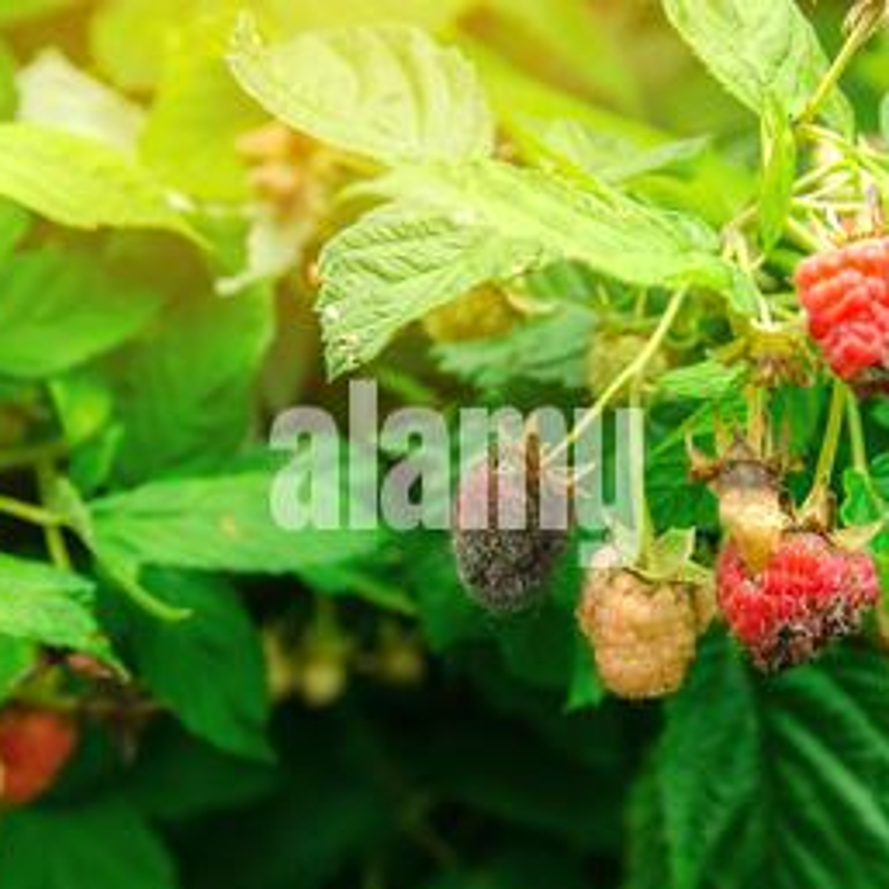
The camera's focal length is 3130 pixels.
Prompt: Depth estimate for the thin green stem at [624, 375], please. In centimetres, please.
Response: About 40 cm

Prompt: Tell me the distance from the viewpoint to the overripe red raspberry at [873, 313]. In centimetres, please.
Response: About 37 cm

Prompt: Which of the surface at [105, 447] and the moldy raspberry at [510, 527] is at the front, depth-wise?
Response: The moldy raspberry at [510, 527]

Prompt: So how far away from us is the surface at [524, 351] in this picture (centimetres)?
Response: About 47 cm

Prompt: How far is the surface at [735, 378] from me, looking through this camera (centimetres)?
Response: About 40 cm

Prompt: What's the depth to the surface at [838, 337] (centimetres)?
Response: About 37 cm

